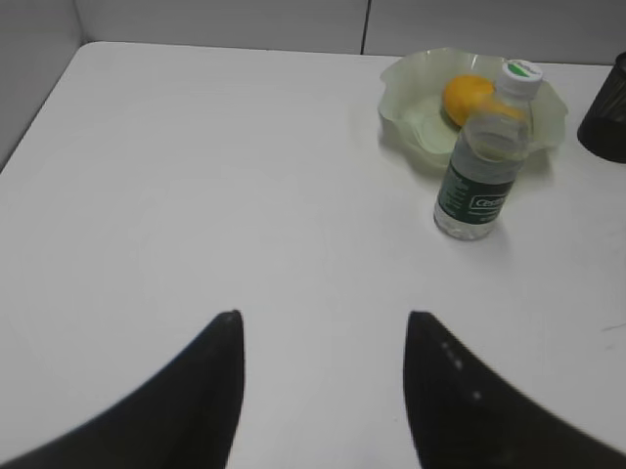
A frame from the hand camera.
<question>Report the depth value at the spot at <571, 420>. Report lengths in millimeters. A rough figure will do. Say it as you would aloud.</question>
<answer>Three hundred fifty-two millimetres</answer>
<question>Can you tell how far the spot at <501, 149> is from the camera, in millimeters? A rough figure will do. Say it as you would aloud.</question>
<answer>Three hundred ninety-one millimetres</answer>
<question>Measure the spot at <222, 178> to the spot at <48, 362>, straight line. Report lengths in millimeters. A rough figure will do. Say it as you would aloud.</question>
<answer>Two hundred thirty-one millimetres</answer>
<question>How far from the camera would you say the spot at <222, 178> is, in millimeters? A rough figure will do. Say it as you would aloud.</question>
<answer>Five hundred three millimetres</answer>
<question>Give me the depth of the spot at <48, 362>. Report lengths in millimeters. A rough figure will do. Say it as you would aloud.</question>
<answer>Three hundred fifty-six millimetres</answer>
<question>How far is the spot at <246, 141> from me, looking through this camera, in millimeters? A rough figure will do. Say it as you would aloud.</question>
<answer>Five hundred forty-nine millimetres</answer>
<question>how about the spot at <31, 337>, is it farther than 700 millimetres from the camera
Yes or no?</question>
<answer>No</answer>
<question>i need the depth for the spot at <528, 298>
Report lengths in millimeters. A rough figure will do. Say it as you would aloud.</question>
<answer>Four hundred twenty-three millimetres</answer>
